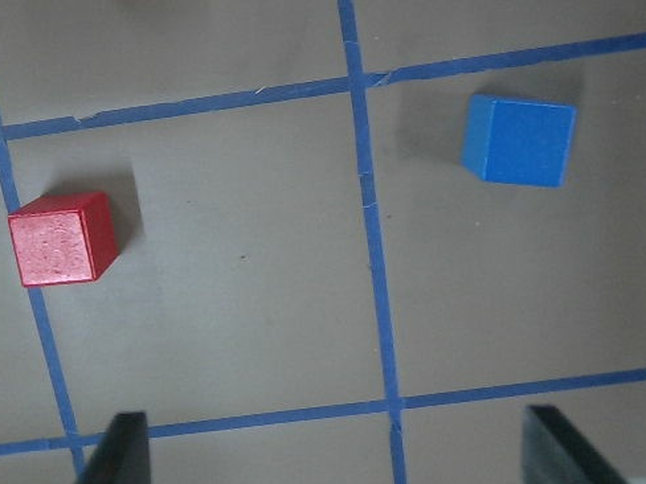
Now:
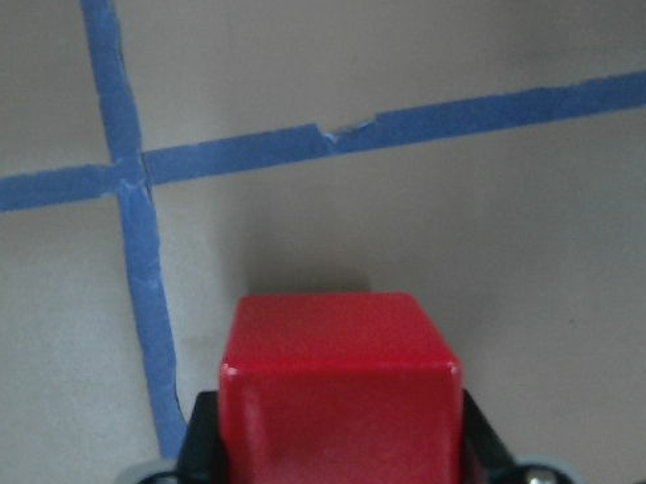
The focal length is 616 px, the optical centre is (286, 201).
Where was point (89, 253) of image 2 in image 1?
out of view
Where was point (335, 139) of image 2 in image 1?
[81, 122]
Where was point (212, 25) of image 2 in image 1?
[27, 74]
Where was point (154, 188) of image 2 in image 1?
[8, 141]
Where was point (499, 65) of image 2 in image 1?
[147, 93]
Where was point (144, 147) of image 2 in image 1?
[3, 124]
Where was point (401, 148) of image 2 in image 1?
[109, 127]
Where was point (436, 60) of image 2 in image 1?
[121, 90]
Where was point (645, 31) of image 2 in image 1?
[208, 80]
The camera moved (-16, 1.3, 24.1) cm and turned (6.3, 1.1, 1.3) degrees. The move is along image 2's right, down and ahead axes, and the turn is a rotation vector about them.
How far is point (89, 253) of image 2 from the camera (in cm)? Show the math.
Same point in image 1: out of view, so can't triangulate
Depth by eye: about 17.7 cm
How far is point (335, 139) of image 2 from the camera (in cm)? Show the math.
Same point in image 1: (81, 122)
Lens distortion: small
With the camera's turn undone = (81, 122) rotated by (-6.3, -1.1, -1.3) degrees = (68, 195)
Parallax in x = 68 - 335 = -267 px
Pixels from centre = 68 - 286 = -218 px
Depth = (focal length * move right - pixels from centre * move ahead) / parallax = (616 * (-16) - (-218) * 24.1) / (-267) = (-9856 - (-5253.8)) / (-267) = -4602.2 / (-267) = 17.2 cm
